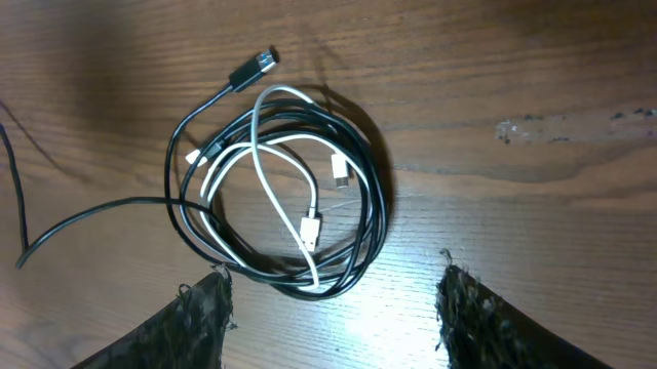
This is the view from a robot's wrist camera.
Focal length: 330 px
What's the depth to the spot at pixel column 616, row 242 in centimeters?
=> ~18.9 centimeters
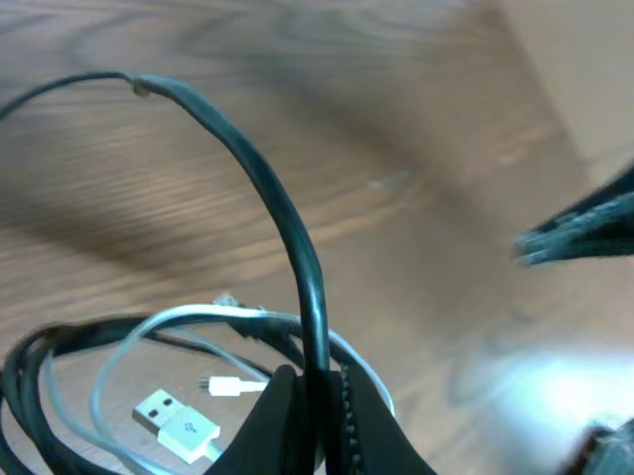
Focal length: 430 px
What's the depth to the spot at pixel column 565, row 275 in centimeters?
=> ~66.8 centimeters
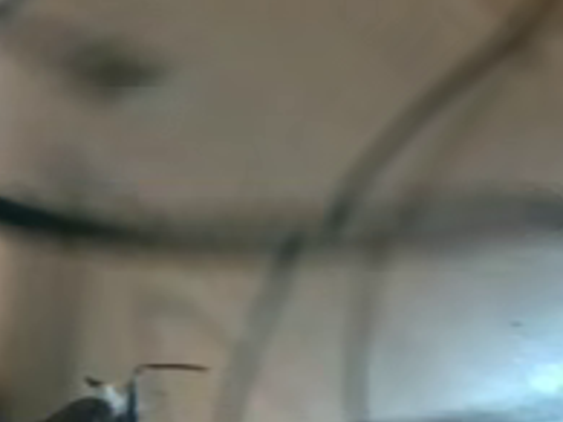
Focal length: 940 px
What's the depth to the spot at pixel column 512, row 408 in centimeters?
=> ~33.4 centimeters
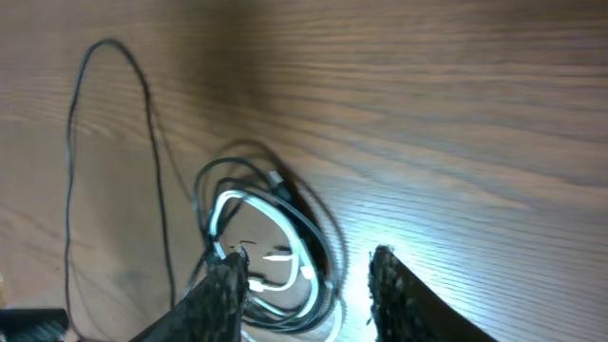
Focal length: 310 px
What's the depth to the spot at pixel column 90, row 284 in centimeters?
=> ~50.6 centimeters
